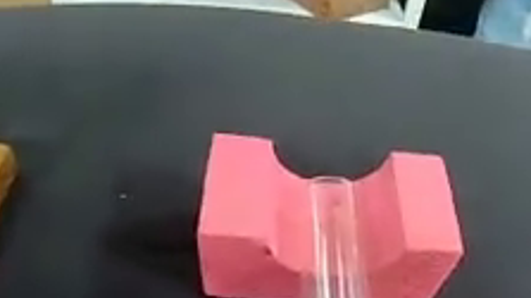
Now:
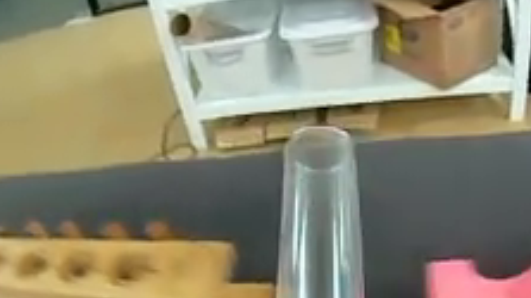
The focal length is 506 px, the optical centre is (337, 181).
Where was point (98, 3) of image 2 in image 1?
out of view
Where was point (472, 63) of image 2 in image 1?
[361, 0]
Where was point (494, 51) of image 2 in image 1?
out of view
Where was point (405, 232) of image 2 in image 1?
[209, 107]
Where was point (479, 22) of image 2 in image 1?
out of view
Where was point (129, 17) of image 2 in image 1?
out of view
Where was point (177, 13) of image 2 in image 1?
out of view
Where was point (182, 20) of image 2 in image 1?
out of view
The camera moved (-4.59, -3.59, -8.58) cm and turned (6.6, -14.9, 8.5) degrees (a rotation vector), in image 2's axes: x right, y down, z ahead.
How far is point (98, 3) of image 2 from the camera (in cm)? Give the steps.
Match in image 1: out of view, so can't triangulate
Depth by eye ~ 316.4 cm
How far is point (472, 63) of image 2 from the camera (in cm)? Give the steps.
Match in image 1: (361, 0)
Lens distortion: too large to triangulate
Depth by eye ~ 158.9 cm
